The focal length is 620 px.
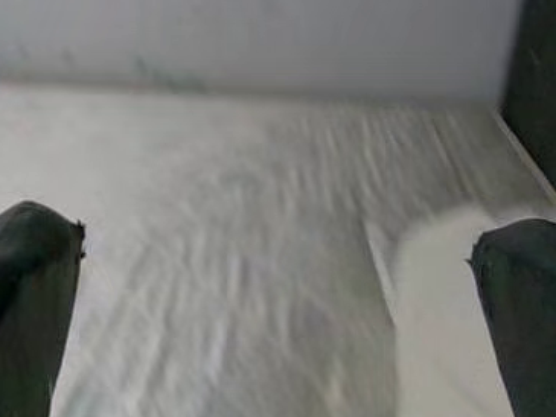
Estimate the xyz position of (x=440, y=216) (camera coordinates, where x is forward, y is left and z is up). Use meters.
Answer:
(0.945, -0.240, -0.013)

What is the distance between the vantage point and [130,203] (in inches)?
36.93

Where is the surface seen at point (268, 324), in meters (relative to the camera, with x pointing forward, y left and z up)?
(0.715, 0.011, -0.134)

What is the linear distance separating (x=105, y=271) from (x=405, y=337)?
386 mm

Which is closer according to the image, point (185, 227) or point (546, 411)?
point (546, 411)

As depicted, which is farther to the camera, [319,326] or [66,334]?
[319,326]

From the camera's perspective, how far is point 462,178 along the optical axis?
1.051 meters

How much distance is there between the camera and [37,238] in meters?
0.084

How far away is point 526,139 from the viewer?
3.784ft

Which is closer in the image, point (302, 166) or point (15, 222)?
point (15, 222)

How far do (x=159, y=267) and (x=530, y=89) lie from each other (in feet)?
2.469

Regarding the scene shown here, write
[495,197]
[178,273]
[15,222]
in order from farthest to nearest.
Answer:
[495,197] > [178,273] > [15,222]

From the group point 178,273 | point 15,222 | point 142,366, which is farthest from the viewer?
point 178,273

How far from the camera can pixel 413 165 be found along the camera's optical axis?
1092 mm

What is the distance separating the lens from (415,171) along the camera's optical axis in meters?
1.070

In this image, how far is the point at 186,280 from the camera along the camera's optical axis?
0.777m

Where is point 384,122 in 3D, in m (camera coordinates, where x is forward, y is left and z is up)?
(1.251, -0.209, 0.169)

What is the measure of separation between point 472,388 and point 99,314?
1.398 feet

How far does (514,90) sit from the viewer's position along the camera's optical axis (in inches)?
48.59

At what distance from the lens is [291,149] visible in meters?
1.128

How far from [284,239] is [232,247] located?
2.94 inches

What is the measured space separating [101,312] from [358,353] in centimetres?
29.7

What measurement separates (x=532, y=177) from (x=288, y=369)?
0.612 m
